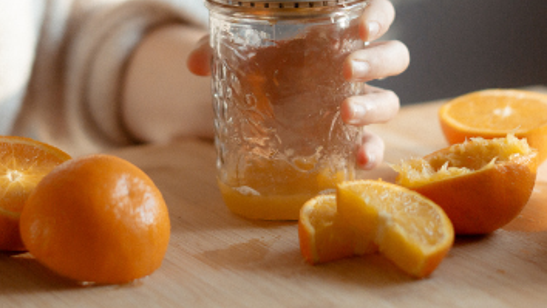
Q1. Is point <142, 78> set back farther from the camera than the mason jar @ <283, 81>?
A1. yes

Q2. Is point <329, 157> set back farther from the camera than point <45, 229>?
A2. yes

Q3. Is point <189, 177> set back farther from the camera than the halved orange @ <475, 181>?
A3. yes

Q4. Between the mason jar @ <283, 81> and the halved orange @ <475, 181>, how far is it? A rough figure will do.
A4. around 0.11 metres

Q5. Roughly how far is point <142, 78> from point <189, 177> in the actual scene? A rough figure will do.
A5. around 0.18 metres

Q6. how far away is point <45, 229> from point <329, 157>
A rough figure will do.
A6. around 0.16 metres

